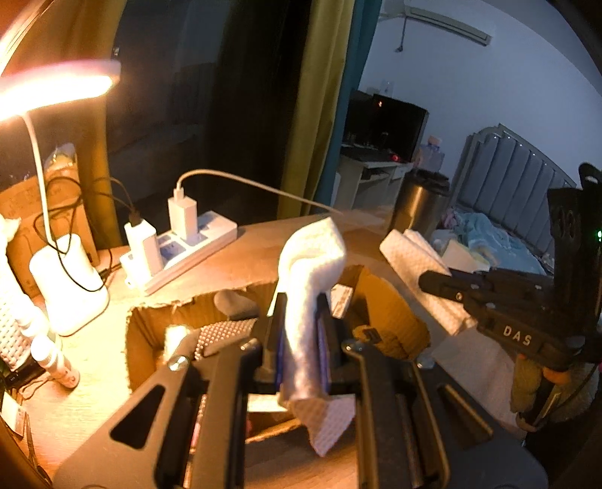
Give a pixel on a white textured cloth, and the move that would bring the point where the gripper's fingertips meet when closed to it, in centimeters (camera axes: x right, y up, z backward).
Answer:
(312,271), offset (0.7, 2.0, 1.0)

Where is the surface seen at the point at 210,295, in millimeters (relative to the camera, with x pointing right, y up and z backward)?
(-80, -47, -193)

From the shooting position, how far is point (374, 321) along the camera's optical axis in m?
0.263

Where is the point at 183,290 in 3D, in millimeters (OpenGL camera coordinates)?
(-152, -62, -272)

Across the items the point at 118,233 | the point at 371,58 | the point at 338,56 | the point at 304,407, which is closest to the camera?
the point at 304,407

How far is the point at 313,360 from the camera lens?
0.301 ft

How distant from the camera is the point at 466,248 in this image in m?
0.364

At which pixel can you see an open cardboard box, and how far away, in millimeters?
[391,320], 238 millimeters

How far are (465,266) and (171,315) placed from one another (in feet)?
1.451

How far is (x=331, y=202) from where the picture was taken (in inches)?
48.94

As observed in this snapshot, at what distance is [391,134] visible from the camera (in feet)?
4.900

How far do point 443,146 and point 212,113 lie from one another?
1824 millimetres

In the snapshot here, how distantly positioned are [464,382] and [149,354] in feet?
1.232

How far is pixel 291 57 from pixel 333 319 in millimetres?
963

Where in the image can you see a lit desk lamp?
(64, 286)

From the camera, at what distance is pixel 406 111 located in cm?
136.7

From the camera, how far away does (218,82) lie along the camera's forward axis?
2.112 feet

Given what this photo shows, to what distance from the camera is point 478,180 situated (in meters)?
1.483

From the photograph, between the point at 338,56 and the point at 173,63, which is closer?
the point at 173,63

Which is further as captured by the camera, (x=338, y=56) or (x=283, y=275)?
(x=338, y=56)
